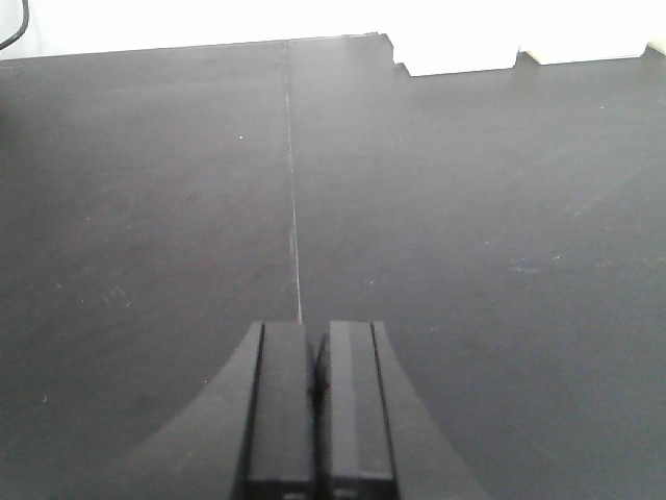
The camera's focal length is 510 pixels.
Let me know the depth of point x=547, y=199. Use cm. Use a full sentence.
Point x=547, y=199 has a depth from the camera of 39.1 centimeters.

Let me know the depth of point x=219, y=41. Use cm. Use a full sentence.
Point x=219, y=41 has a depth from the camera of 76.2 centimeters.

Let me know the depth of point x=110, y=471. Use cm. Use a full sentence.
Point x=110, y=471 has a depth from the camera of 6.6 centimeters.

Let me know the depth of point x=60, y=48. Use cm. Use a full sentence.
Point x=60, y=48 has a depth from the camera of 74.6 centimeters.

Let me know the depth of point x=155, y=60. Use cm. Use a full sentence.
Point x=155, y=60 has a depth from the camera of 72.1 centimeters.

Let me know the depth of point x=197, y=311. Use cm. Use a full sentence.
Point x=197, y=311 has a depth from the camera of 31.6 centimeters.

